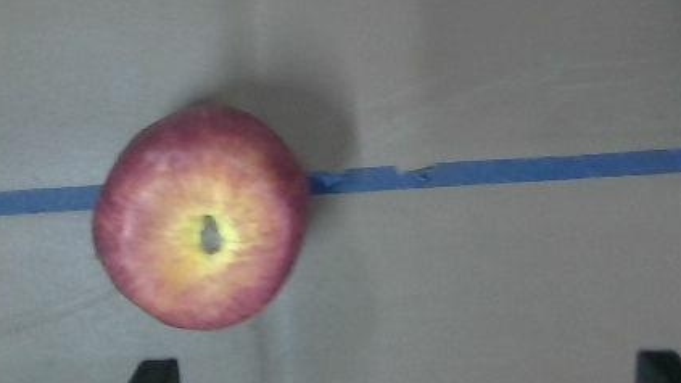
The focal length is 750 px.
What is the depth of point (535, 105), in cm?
29.8
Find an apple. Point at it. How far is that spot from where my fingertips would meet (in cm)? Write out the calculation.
Where the fingertips would meet: pixel (402, 370), depth ≈ 16.0 cm
Apple: pixel (203, 201), depth ≈ 24.3 cm
Ahead = object depth - fingertip depth = 24.3 - 16.0 = 8.3 cm
Right of the fingertips ≈ -5.9 cm
Down from the fingertips ≈ -2.5 cm
Total distance = √(ahead² + right² + down²) = √(8.3² + (-5.9)² + (-2.5)²) = 10.5 cm
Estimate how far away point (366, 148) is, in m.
0.301
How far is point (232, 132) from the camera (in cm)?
25.3
